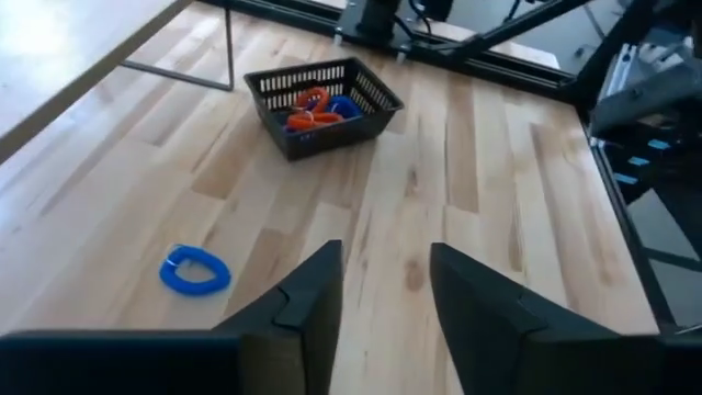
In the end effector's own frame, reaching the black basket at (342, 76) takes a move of 2.6 cm left, 4.9 cm up and 40.0 cm forward.
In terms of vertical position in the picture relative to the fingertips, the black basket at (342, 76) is further up.
